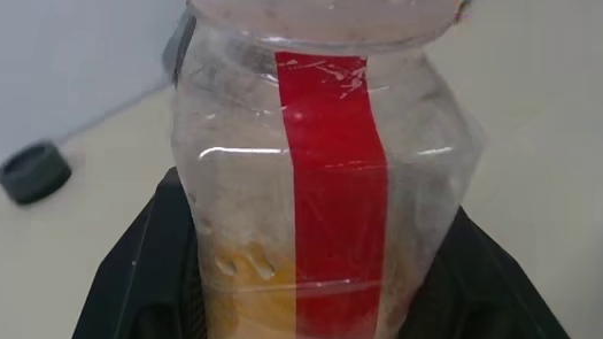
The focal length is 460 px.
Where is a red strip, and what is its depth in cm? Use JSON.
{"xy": [339, 160], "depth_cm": 5.7}
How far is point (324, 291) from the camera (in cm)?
6.2
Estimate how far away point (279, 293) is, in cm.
6.3
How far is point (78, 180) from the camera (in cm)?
42.9
